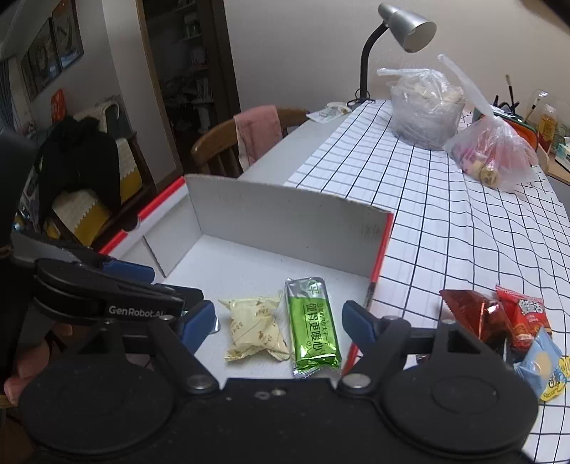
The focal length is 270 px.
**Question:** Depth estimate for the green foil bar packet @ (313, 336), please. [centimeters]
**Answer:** Estimated at 25.4 cm.

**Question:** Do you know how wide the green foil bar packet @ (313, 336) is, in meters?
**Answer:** About 0.045 m.

